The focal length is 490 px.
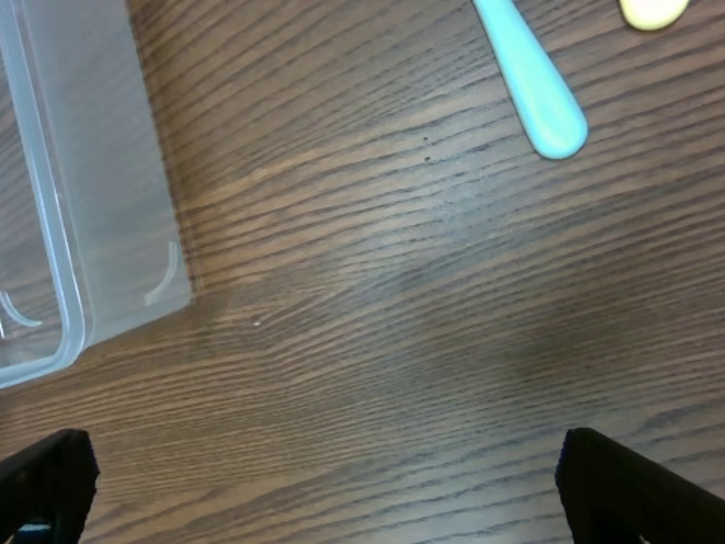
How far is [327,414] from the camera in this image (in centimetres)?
25.9

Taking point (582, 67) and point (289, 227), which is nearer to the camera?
point (582, 67)

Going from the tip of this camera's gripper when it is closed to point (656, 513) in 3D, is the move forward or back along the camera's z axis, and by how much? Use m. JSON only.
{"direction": "back", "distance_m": 0.023}

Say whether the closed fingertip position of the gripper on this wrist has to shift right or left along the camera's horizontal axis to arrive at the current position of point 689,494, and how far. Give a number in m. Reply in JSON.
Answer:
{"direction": "right", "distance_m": 0.052}

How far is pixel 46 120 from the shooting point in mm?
180

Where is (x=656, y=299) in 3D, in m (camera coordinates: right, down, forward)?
(0.122, 0.012, 0.215)

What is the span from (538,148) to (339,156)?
0.301ft

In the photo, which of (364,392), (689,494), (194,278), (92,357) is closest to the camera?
(689,494)

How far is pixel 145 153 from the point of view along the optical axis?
0.27 meters

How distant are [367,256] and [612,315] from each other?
0.11m

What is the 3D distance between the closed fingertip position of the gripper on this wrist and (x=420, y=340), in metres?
0.15

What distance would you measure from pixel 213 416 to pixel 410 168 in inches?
6.95

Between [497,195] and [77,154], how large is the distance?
185mm

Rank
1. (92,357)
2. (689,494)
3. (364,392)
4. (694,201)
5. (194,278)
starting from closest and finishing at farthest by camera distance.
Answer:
(689,494), (694,201), (364,392), (194,278), (92,357)

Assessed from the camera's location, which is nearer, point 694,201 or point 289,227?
point 694,201

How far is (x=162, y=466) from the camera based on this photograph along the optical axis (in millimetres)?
291

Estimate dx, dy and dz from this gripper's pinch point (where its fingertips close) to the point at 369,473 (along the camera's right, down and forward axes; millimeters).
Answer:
(12, 70, 161)

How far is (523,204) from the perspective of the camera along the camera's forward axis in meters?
0.23

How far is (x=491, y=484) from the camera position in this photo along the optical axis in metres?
0.24

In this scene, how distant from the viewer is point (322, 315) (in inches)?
10.02

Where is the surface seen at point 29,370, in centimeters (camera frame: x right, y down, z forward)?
(-13.5, 4.0, 18.6)

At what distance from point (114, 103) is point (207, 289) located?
0.358ft

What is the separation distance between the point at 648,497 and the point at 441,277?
167 mm

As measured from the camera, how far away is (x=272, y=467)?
27.1 cm

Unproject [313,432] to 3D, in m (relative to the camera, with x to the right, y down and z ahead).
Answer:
(-0.027, 0.086, 0.262)

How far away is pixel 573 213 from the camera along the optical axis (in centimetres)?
22.1

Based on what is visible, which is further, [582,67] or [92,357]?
[92,357]
